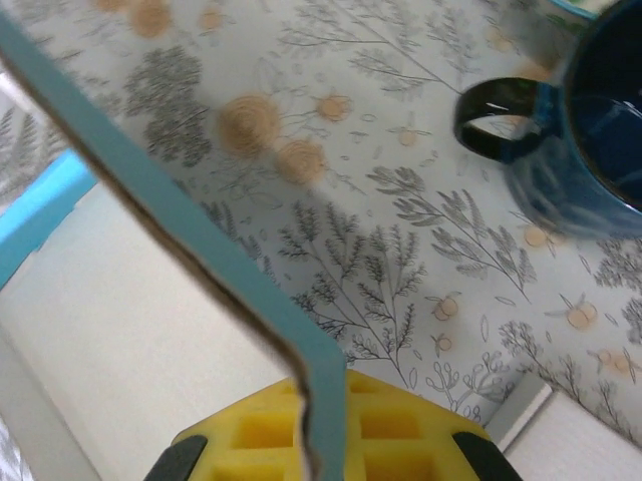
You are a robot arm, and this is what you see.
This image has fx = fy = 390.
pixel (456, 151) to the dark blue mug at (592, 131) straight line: 7cm.
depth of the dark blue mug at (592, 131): 20cm.
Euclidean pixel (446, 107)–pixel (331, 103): 7cm.
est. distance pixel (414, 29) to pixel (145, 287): 23cm.
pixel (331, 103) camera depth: 24cm.
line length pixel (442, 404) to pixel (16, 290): 28cm.
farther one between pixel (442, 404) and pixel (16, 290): Pixel (16, 290).
